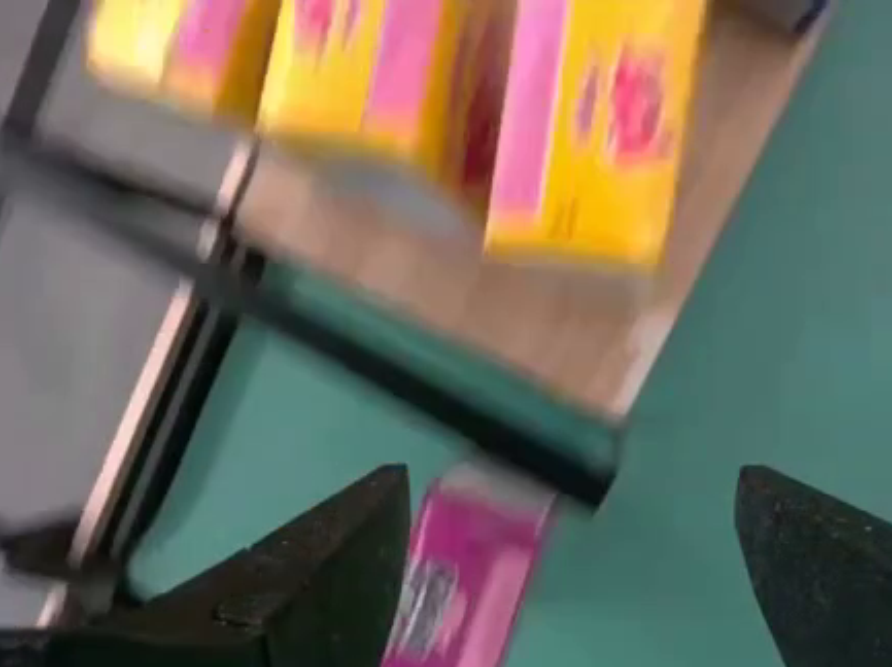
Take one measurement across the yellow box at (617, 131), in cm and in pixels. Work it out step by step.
Physical size ≈ 4.4 cm
Endpoints: (502, 115), (682, 140)
Apparent size = √((682 - 502)² + (140 - 115)²) = 182 px
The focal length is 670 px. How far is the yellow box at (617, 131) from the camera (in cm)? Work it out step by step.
Distance from the camera = focal length · physical size / apparent size = 670 · 4.4 / 182 = 16.2 cm
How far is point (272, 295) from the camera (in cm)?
34.2
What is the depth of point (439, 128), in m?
0.17
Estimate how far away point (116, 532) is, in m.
0.34
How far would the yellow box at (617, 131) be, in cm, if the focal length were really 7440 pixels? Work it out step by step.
Distance from the camera = focal length · physical size / apparent size = 7440 · 4.4 / 182 = 179.9 cm
